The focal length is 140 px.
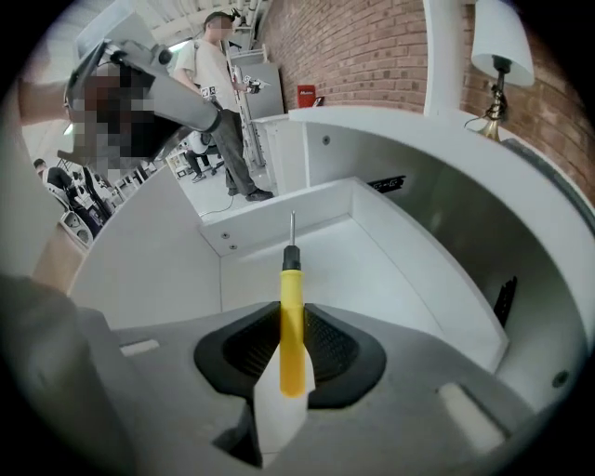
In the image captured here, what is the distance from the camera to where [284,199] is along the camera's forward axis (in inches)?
8.93

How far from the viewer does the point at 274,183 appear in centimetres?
166.1

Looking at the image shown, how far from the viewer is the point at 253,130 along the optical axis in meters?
1.74

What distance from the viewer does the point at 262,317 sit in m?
0.08

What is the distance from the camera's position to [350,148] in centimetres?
21.6

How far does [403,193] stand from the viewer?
33.0cm

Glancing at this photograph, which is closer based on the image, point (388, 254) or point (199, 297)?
point (199, 297)

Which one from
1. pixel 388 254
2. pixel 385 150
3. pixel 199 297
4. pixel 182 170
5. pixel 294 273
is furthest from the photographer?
pixel 182 170

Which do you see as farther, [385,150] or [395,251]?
[385,150]

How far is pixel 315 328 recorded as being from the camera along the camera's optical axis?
87 mm

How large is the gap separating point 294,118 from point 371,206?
0.18 meters

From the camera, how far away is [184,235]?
0.564ft

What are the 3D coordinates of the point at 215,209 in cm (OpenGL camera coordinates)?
(-85.7, 28.3, -141.9)

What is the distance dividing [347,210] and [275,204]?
0.513 ft

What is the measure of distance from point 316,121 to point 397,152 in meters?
0.25

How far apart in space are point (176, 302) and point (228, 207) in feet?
4.79

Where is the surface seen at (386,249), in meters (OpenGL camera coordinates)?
(0.154, -0.024, -0.207)
